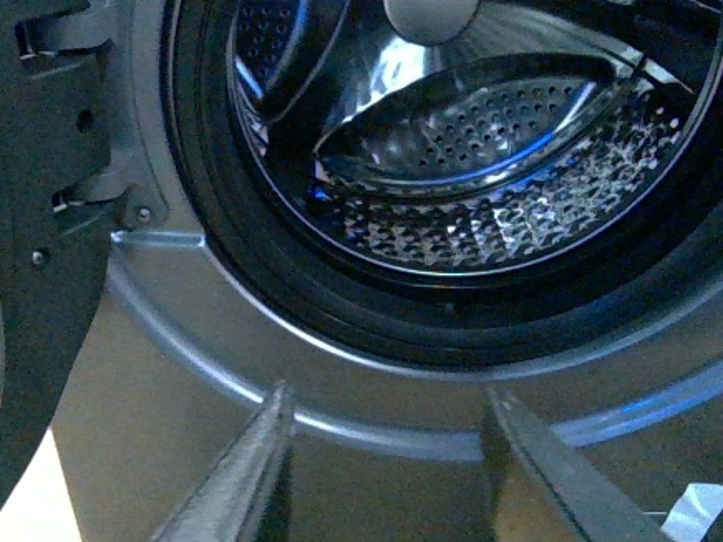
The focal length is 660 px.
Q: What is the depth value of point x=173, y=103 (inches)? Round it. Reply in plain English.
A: The z-distance from the camera to point x=173, y=103 is 15 inches.
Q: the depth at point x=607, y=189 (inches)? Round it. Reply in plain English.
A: As far as I can tell, point x=607, y=189 is 30 inches from the camera.
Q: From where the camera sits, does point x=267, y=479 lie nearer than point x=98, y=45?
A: yes
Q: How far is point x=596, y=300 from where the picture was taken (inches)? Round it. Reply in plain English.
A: Point x=596, y=300 appears at a camera distance of 19 inches.
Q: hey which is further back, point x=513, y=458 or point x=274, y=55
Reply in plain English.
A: Measured from the camera, the farther of point x=513, y=458 and point x=274, y=55 is point x=274, y=55.
